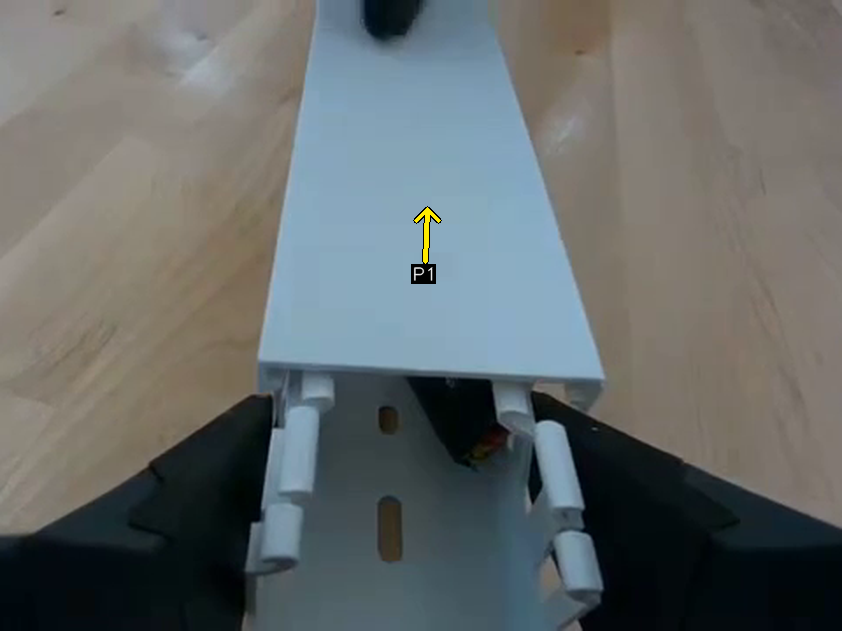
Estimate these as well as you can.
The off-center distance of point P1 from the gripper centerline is 0.5 cm right.
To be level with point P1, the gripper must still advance 1.7 cm.
